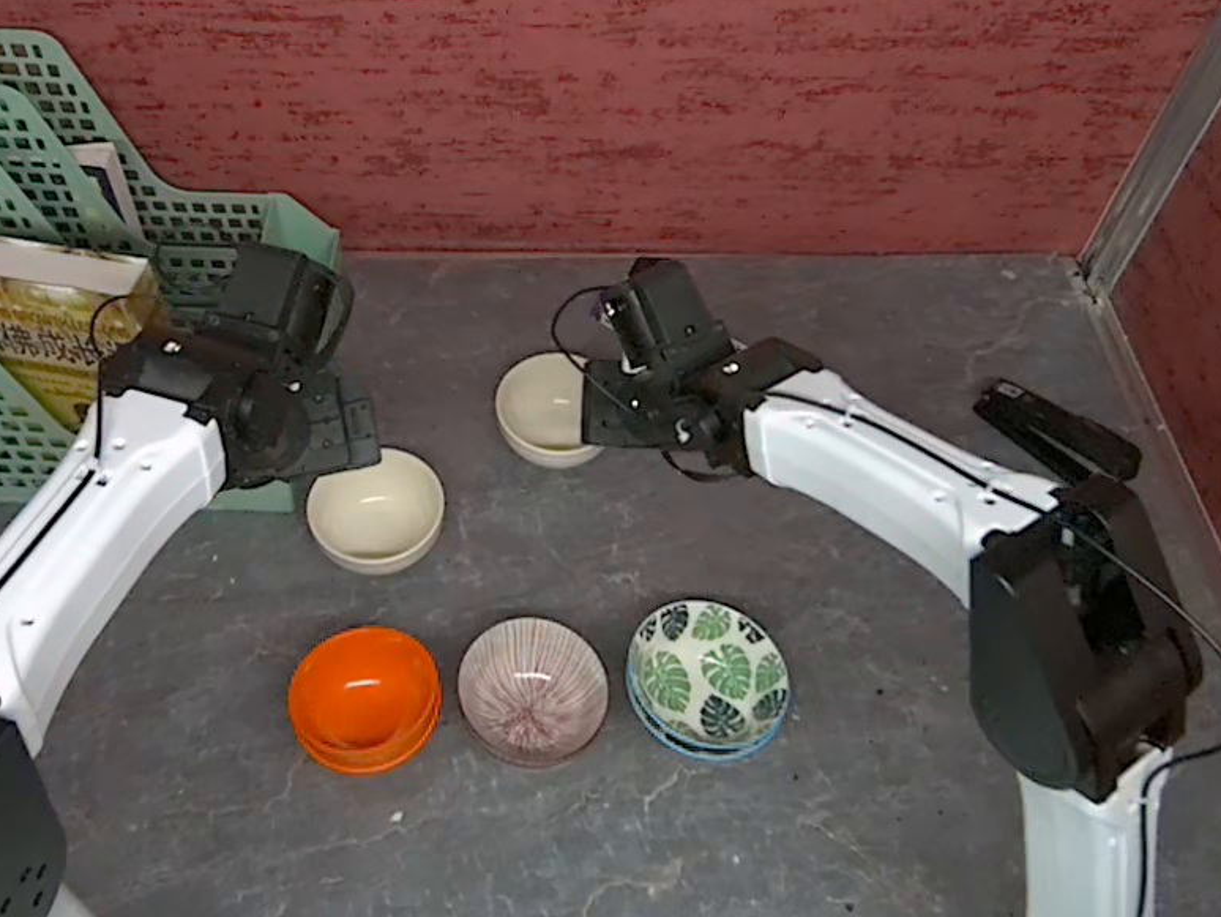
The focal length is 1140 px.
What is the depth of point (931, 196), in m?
1.203
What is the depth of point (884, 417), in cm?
64.0
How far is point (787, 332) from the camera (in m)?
1.175
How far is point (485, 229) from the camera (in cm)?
124.7
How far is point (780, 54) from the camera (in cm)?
107.0
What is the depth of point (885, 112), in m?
1.116
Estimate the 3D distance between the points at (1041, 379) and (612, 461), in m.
0.448
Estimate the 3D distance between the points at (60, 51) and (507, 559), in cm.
61.6
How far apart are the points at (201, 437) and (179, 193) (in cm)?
67.7
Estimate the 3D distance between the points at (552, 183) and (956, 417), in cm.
46.3
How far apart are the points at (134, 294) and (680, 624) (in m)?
0.488
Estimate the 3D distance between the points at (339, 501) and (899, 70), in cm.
65.9
